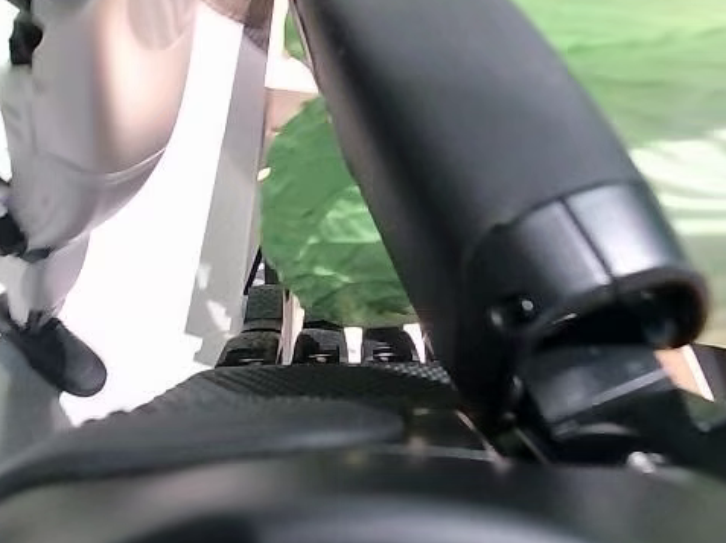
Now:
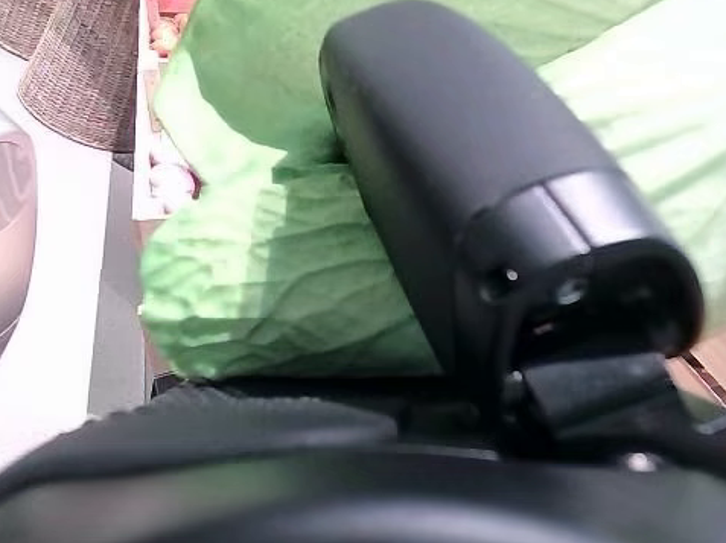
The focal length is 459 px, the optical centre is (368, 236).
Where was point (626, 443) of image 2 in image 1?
on the gripper
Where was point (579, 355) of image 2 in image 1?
on the gripper
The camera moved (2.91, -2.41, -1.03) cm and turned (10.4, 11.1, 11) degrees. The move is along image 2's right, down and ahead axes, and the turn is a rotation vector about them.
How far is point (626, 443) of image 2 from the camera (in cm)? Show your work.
In image 1: it moves with the camera, so can't triangulate
Depth by eye ≈ 5.4 cm
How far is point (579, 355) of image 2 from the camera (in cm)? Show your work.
In image 1: it moves with the camera, so can't triangulate
Depth by eye ≈ 5.9 cm
